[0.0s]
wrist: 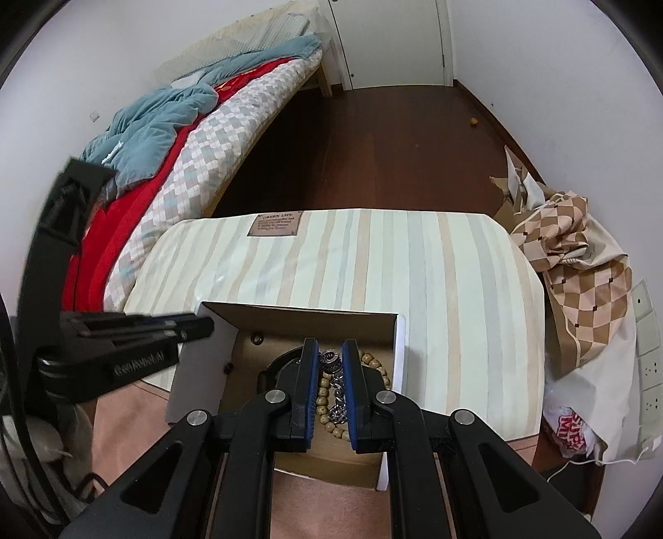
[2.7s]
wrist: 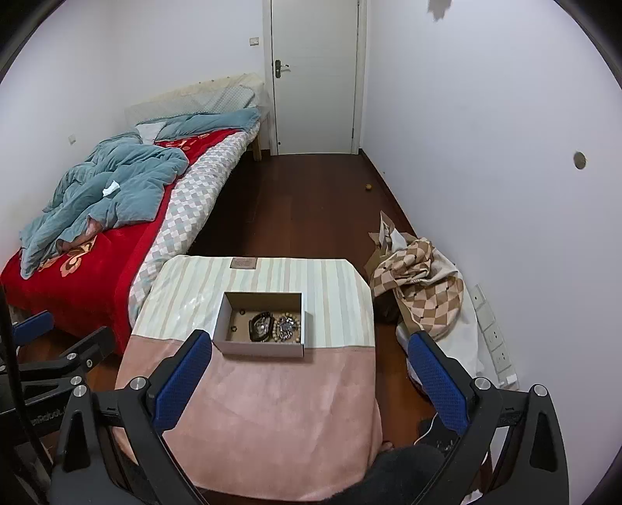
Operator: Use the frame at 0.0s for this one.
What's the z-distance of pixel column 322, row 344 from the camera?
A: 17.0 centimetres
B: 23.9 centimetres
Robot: B
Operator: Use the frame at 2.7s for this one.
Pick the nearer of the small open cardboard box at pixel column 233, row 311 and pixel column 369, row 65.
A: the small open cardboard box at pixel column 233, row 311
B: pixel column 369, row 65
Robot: A
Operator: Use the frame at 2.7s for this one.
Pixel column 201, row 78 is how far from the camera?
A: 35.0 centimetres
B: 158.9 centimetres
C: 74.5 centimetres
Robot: B
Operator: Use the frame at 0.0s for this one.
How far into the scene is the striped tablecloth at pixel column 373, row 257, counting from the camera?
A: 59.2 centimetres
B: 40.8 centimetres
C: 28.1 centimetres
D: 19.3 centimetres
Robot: C
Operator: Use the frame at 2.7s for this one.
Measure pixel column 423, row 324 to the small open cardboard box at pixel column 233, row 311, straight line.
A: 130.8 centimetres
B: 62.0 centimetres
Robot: B
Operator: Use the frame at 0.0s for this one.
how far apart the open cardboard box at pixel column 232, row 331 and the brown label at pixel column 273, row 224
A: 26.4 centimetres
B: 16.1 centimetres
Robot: B
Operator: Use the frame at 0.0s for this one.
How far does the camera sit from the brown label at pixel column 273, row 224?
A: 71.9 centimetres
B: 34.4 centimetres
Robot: B
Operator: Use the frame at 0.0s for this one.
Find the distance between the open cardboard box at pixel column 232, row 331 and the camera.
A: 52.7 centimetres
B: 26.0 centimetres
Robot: B
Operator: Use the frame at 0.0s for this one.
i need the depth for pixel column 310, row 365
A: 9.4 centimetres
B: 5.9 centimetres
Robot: A
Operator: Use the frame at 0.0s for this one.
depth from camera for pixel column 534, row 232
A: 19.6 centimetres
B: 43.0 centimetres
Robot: B
